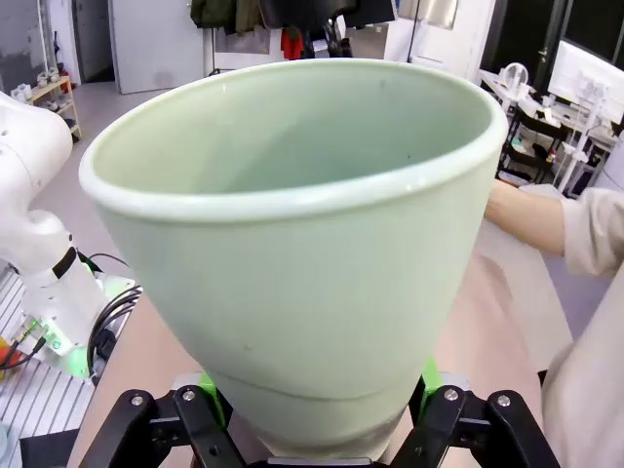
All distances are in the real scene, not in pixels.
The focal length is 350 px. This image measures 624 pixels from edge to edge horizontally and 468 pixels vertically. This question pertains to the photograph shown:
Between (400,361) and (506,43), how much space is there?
402.2 cm

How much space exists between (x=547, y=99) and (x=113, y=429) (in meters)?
2.93

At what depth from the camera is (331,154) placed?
4.70 inches

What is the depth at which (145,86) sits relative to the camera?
342.4cm

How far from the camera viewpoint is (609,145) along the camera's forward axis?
2.06 meters

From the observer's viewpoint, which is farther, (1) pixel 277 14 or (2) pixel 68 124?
(2) pixel 68 124

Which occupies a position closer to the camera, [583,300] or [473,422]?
[473,422]

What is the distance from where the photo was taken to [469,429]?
3.37 inches

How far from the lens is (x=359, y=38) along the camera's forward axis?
3.17 m

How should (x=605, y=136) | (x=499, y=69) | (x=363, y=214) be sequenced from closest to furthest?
1. (x=363, y=214)
2. (x=605, y=136)
3. (x=499, y=69)

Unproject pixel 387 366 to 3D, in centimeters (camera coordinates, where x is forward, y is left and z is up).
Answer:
(7.6, -1.6, -2.8)

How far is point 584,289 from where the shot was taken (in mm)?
1729

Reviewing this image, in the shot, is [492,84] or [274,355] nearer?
[274,355]

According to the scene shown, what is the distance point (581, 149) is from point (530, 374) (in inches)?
95.71

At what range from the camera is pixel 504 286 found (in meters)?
0.55

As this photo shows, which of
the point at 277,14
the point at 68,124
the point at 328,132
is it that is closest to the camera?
the point at 328,132

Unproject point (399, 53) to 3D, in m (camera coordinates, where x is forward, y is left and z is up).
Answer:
(3.194, -0.847, 1.938)

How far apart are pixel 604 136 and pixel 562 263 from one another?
1.16m

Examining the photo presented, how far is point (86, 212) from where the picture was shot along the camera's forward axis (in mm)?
1937

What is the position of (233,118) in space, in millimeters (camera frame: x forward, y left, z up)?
(109, 27, 41)

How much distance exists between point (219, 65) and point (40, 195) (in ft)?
7.74

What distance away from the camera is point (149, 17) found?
285.0 cm
